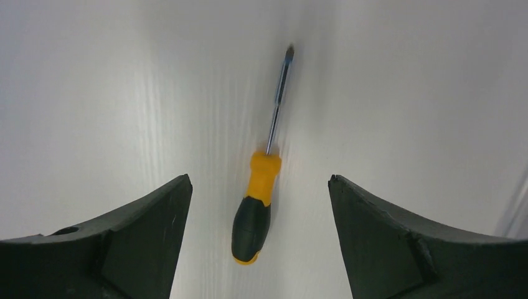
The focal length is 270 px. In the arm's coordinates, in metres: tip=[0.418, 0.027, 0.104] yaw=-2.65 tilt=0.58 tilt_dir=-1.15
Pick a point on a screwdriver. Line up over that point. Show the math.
Screwdriver: pixel (253, 213)
Spot straight below the gripper: (255, 136)
Offset right in the picture ~ -0.003 m
Offset up in the picture ~ -0.063 m
Picture right, in the arm's axes = (cos(yaw), sin(yaw)) = (cos(-2.65), sin(-2.65)) = (-0.882, -0.472)
Picture up, in the arm's axes = (-sin(yaw), cos(yaw)) = (0.472, -0.882)
Move = offset right * picture right + offset up * picture up = -0.003 * (-0.882, -0.472) + (-0.063) * (0.472, -0.882) = (-0.027, 0.057) m
Goal = tip + move = (0.418, 0.027) + (-0.027, 0.057) = (0.391, 0.084) m
Length of the move = sqrt((-0.027)**2 + 0.057**2) = 0.063 m
Lined up before moving (within 0.02 m)? 0.063 >= 0.02, so no
